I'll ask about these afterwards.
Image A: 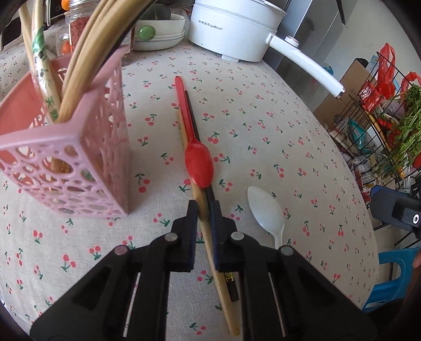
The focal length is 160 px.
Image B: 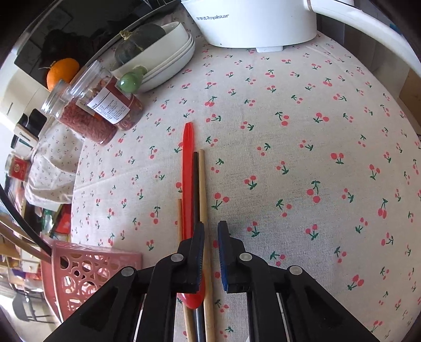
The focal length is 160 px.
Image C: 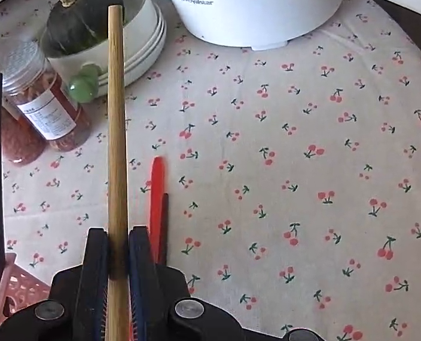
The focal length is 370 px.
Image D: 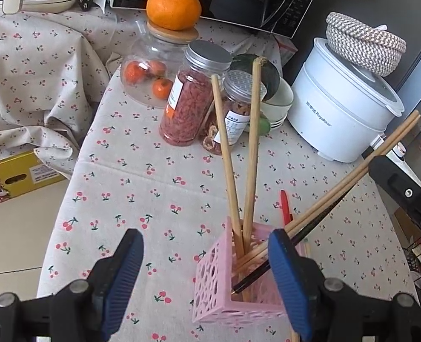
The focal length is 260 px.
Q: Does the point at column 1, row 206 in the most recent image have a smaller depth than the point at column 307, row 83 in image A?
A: yes
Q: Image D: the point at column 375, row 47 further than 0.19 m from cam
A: yes
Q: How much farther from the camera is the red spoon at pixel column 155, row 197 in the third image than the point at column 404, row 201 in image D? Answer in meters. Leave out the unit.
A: 0.195
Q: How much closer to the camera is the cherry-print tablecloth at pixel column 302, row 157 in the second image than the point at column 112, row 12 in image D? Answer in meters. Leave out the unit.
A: 0.277
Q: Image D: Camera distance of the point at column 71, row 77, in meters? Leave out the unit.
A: 0.417
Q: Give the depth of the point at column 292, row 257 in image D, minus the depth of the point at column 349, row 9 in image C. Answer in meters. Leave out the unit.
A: -0.297
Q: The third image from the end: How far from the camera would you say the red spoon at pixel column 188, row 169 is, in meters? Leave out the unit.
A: 0.154
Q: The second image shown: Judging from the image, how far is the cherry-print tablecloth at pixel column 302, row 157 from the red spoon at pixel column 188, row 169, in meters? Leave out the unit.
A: 0.106
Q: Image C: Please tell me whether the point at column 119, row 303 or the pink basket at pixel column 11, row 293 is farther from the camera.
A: pink basket at pixel column 11, row 293
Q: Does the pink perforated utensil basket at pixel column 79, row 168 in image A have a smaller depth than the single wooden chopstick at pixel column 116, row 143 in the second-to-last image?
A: yes
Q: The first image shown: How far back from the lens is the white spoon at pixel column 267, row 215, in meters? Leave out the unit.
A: 0.129
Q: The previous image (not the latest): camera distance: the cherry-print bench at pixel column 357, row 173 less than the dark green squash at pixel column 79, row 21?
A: yes
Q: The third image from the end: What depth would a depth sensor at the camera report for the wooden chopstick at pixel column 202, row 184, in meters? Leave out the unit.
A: 0.144
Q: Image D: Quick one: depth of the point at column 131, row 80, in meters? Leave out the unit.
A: 0.403
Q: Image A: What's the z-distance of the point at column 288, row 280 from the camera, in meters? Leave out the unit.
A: 0.046
